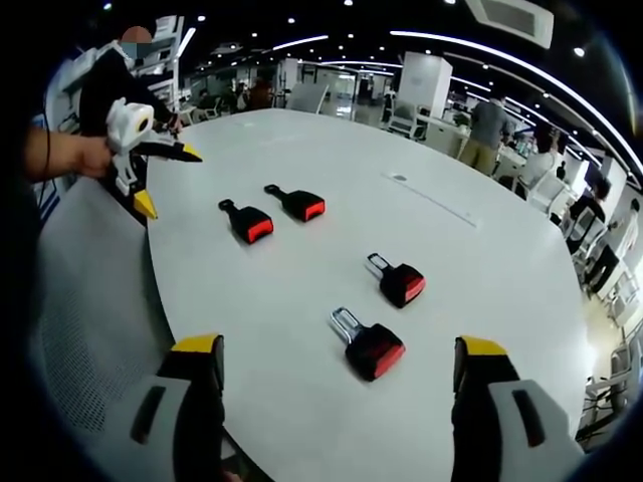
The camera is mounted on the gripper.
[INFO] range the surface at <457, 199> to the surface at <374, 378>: 0.5 m
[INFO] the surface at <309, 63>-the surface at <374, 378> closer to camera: the surface at <374, 378>
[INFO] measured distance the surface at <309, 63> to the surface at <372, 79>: 1.8 m
